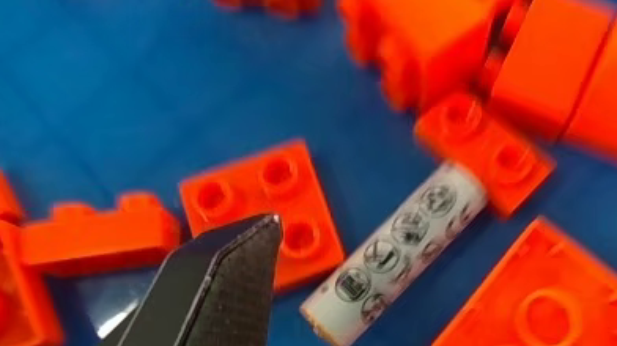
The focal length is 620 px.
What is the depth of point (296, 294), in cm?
13.6
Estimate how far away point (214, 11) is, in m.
0.162
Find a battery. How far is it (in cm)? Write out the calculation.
Position in the image: (375, 276)
Edges: (317, 333), (473, 177)
Span in pixels = √((473 − 317)² + (333 − 177)²) = 221 px
Physical span ≈ 4.7 cm
Depth = focal length × physical span ÷ span in pixels = 620 × 4.7 ÷ 221 = 13.2 cm
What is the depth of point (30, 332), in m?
0.128
